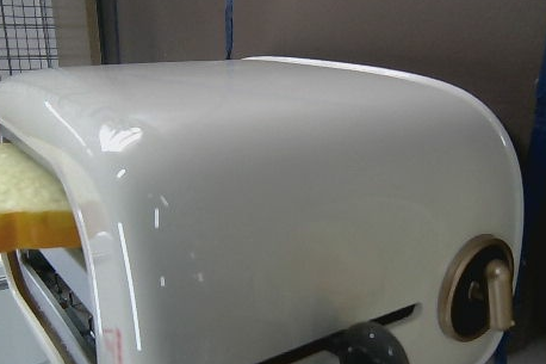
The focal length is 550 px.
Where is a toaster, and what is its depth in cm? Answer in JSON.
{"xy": [268, 203], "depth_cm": 15.5}
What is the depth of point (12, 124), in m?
0.209
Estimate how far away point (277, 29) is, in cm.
34.5
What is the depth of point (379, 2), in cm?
27.1
